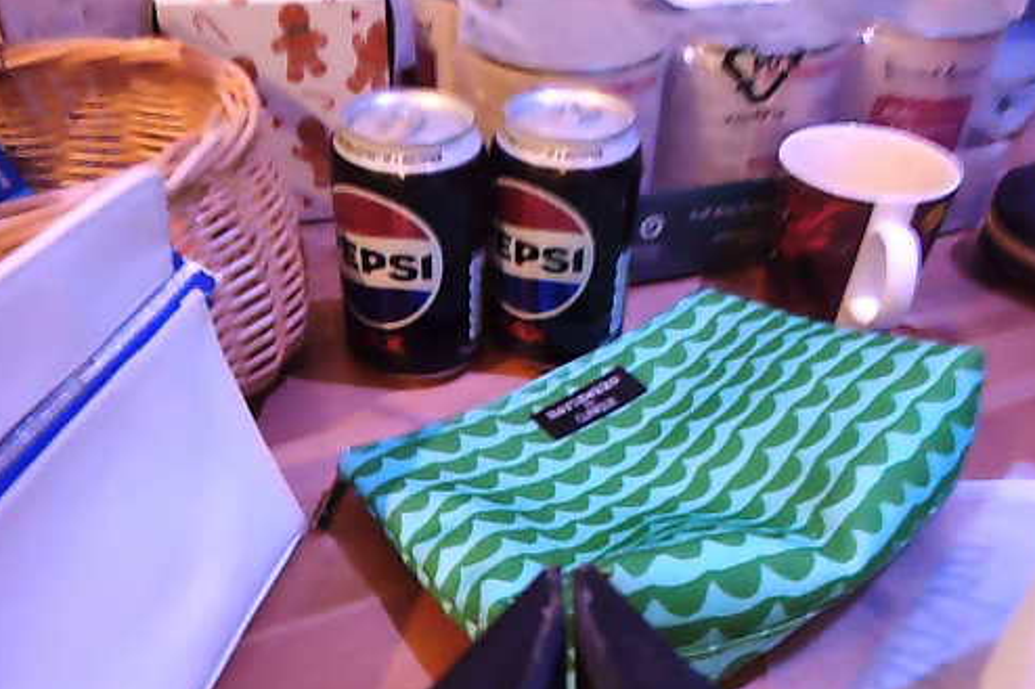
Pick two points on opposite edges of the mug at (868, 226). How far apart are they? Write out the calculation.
Real size: about 6.8 cm
Endpoints: (783, 203), (928, 242)
Apparent size = sqrt((928 - 783)^2 + (242 - 203)^2) = 150 px
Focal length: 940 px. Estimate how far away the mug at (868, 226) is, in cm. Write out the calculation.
Depth = focal length * real size / apparent size = 940 * 6.8 / 150 = 42.6 cm
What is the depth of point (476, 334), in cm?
42.2
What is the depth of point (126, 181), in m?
0.253
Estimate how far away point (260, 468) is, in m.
0.319
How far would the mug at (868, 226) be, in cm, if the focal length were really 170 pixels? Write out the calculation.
Depth = focal length * real size / apparent size = 170 * 6.8 / 150 = 7.7 cm
